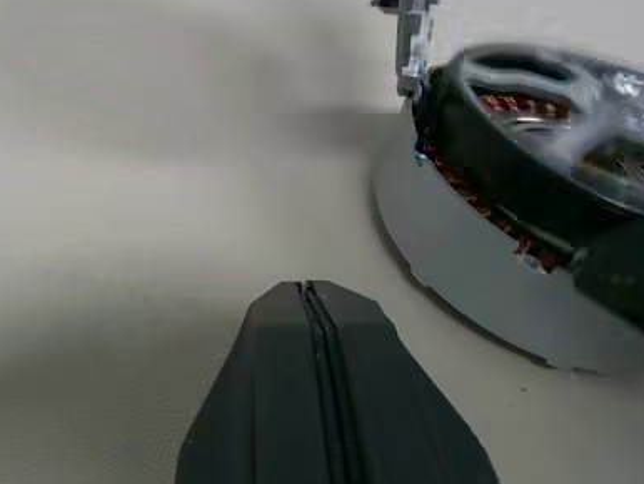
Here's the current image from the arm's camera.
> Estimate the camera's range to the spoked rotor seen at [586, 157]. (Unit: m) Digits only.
0.146
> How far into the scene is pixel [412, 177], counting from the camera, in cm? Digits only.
15.2
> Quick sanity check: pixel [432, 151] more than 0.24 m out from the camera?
no
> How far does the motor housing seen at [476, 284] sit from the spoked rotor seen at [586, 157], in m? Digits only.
0.036
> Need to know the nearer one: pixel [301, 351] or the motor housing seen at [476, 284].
pixel [301, 351]
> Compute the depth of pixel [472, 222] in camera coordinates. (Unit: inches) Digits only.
5.6
